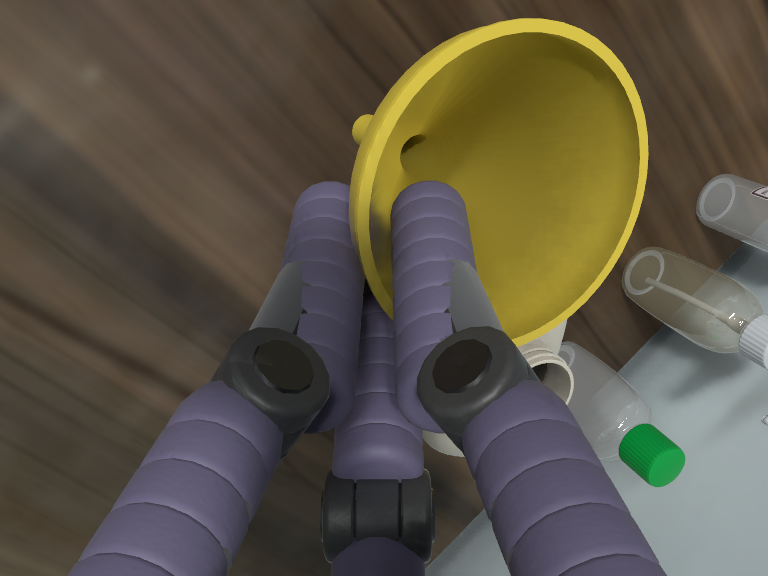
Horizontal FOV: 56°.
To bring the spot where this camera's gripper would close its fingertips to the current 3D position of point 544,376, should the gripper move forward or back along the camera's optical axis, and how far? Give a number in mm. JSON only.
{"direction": "forward", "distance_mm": 117}

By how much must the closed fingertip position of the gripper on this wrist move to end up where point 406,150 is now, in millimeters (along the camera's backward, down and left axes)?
(-32, -27, -6)

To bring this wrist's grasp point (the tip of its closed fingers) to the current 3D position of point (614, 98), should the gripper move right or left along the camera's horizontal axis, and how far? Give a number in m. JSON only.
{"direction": "right", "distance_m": 0.041}

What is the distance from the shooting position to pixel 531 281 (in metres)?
0.142

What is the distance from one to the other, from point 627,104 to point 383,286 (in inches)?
2.07

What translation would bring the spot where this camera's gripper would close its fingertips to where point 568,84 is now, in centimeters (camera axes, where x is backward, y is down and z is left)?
(0.1, -3.2, -3.4)

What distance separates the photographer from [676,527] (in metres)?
0.362

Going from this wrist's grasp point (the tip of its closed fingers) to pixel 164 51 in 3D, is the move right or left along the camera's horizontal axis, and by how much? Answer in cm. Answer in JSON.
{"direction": "left", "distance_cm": 7.6}

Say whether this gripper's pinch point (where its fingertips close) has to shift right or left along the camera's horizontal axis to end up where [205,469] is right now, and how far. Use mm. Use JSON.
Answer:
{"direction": "left", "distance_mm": 18}

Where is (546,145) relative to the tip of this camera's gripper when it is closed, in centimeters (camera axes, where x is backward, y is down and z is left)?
(-1.0, -2.4, -3.2)

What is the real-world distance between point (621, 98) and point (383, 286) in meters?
0.052

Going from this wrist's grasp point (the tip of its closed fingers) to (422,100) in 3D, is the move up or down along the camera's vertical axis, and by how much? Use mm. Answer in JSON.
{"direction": "up", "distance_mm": 30}

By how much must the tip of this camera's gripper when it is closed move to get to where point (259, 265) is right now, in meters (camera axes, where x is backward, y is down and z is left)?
(-0.173, -0.006, 0.051)

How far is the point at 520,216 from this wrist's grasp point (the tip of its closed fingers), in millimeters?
34

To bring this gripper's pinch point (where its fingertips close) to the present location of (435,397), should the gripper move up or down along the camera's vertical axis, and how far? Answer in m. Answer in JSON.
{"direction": "down", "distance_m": 0.017}

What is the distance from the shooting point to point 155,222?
0.914ft

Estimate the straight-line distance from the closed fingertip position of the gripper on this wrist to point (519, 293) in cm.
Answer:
3.0

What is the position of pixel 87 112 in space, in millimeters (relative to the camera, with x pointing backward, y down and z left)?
(-254, -61, 103)

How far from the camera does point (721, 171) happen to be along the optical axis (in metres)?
0.385

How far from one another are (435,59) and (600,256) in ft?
0.177
